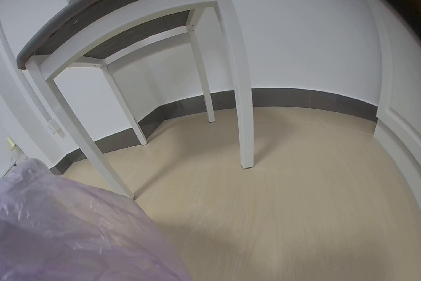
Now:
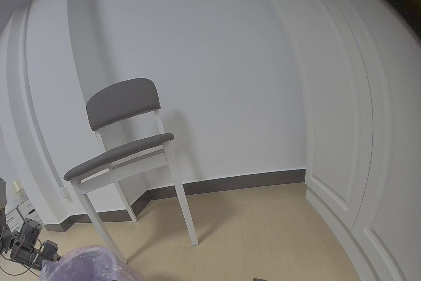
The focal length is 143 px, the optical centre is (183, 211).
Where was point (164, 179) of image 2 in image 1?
[184, 90]
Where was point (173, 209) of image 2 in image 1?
[198, 127]
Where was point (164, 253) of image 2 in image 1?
[194, 180]
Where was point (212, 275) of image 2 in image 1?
[290, 219]
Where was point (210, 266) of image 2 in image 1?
[283, 203]
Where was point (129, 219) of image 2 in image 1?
[137, 143]
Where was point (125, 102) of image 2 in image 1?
out of view
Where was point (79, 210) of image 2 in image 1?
[73, 144]
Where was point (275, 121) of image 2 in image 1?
out of view
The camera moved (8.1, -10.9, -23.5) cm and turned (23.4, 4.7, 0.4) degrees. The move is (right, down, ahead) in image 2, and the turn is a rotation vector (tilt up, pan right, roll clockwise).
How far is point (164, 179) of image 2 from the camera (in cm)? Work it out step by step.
Match in image 1: (184, 90)
Lens distortion: too large to triangulate
Depth by eye ≈ 103.4 cm
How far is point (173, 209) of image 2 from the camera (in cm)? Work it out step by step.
Match in image 1: (198, 127)
Lens distortion: too large to triangulate
Depth by eye ≈ 91.9 cm
